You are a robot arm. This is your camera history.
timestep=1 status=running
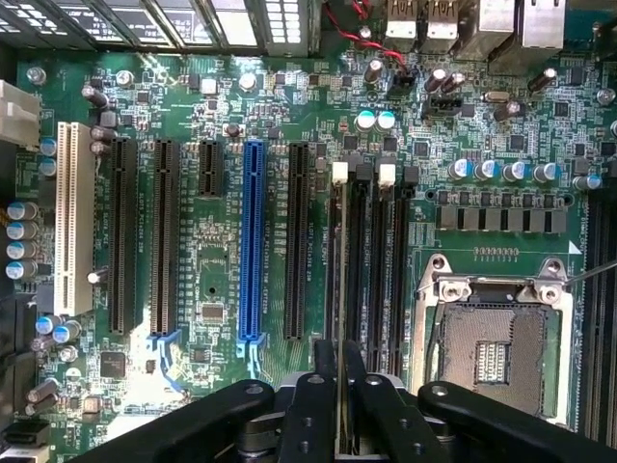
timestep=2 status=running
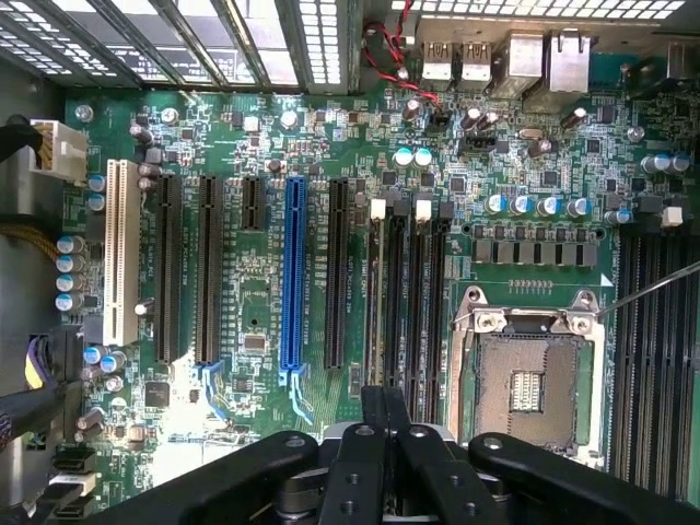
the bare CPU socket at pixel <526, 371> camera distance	211 millimetres.
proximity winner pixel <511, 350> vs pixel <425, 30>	Pixel <425, 30>.
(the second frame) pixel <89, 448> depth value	211 millimetres.
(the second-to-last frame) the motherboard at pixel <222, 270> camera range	182 millimetres.
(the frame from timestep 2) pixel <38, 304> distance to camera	203 millimetres.
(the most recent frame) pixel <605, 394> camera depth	213 millimetres.
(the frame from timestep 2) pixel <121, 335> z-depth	197 millimetres.
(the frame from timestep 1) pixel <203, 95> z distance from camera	180 millimetres.
